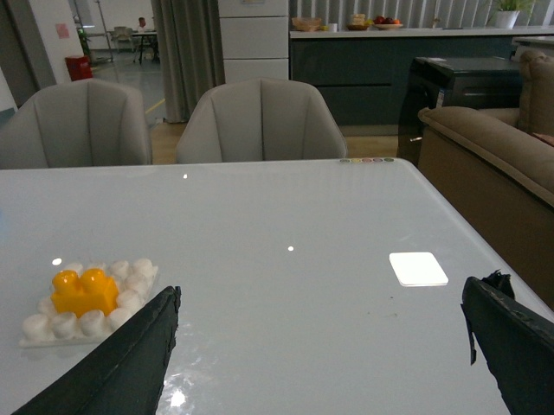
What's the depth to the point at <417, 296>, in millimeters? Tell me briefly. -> From the viewpoint of this photo, the point at <417, 296> is 470 mm away.
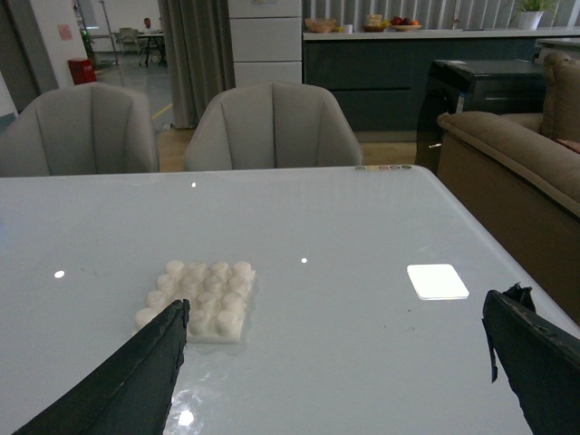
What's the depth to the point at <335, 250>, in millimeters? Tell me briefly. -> From the viewpoint of this photo, the point at <335, 250> is 598 mm away.
